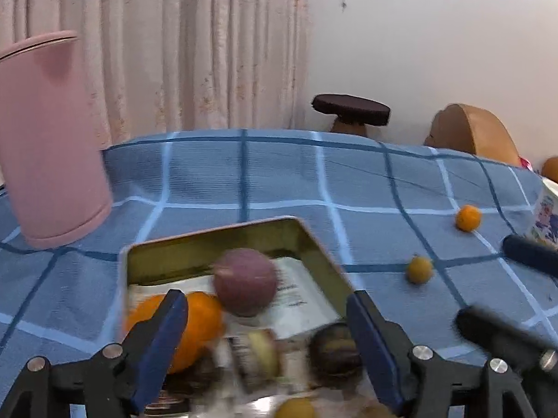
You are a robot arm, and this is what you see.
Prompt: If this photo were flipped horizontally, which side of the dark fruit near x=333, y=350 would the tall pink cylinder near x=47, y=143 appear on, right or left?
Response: Right

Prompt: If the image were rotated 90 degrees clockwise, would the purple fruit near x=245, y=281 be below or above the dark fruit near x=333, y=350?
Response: Above

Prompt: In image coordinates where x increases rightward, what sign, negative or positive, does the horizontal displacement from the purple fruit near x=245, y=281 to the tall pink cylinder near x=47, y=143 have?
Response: Negative

